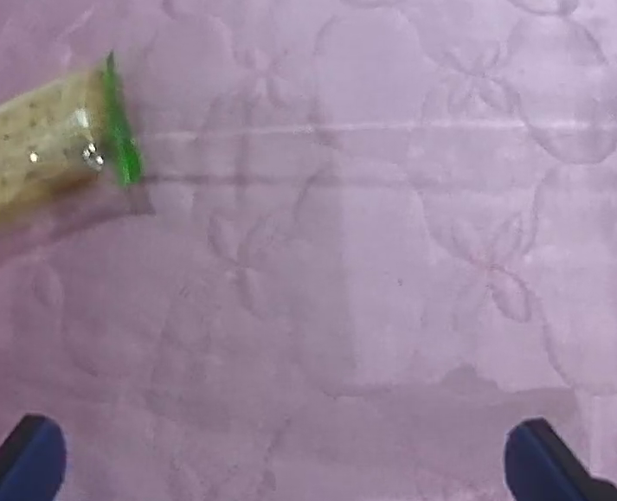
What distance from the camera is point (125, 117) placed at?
0.166 meters

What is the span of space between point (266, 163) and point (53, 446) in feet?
0.353

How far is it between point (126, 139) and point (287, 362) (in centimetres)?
8.8

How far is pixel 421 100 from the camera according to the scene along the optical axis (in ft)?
0.561

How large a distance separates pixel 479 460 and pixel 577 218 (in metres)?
0.078

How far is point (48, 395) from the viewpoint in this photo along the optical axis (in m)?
0.142

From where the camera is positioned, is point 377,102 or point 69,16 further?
point 69,16

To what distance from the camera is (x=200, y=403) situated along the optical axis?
13.8 cm

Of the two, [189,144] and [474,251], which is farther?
[189,144]

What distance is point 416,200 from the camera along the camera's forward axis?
156 mm

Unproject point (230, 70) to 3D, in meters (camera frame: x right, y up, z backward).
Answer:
(-0.028, 0.066, -0.185)

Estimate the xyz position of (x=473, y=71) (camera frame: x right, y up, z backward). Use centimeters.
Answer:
(5.9, 6.4, -17.4)

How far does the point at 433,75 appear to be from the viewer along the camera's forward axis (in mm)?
175

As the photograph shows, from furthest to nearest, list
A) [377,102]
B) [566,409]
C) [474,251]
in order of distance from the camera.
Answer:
[377,102]
[474,251]
[566,409]

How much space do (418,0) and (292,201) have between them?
10.3cm

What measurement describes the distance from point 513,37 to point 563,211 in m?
0.075

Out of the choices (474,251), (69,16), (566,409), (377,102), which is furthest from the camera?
(69,16)

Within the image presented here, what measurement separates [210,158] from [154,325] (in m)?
0.058

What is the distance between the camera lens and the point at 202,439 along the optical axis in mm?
134

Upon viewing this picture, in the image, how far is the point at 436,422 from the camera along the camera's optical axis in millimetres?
130

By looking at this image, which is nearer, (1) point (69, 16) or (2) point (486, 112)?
(2) point (486, 112)

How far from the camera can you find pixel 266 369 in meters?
0.140

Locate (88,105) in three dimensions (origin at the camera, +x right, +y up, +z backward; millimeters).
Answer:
(-77, 52, -171)
